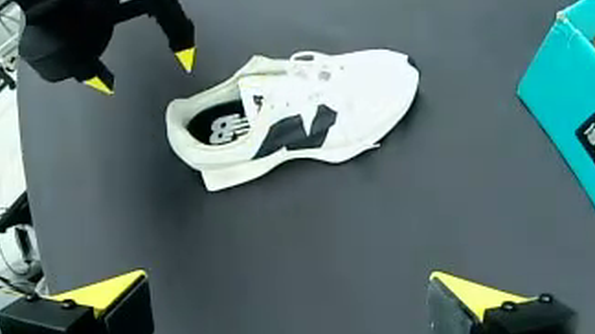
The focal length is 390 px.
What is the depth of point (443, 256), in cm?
38.1
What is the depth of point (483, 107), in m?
0.440
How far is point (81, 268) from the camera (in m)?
0.443
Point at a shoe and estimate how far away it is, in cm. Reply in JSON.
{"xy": [289, 114], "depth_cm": 38.6}
